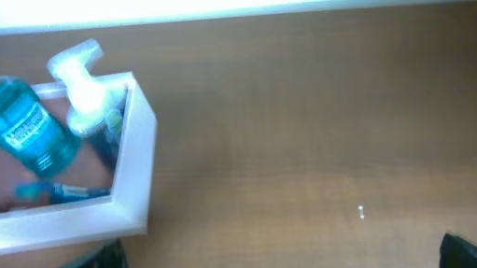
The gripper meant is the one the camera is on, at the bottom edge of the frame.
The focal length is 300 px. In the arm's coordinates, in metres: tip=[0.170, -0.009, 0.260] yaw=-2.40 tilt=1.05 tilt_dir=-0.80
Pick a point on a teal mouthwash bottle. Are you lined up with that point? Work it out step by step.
Teal mouthwash bottle: at (16, 123)
Going straight down, the gripper lands: below the picture
Offset right in the picture: about -0.320 m
Offset up in the picture: about 0.202 m
Picture right, in the arm's axes = (cos(yaw), sin(yaw)) = (cos(-2.40), sin(-2.40)) = (-0.737, -0.675)
Picture up, in the arm's axes = (-sin(yaw), cos(yaw)) = (0.675, -0.737)
Move = offset right * picture right + offset up * picture up = -0.320 * (-0.737, -0.675) + 0.202 * (0.675, -0.737) = (0.372, 0.067) m
Target = tip + move = (0.170, -0.009) + (0.372, 0.067) = (0.542, 0.058) m
Length of the move = sqrt(0.372^2 + 0.067^2) = 0.378 m
Lined up (within 0.02 m)? 0.378 >= 0.02, so no
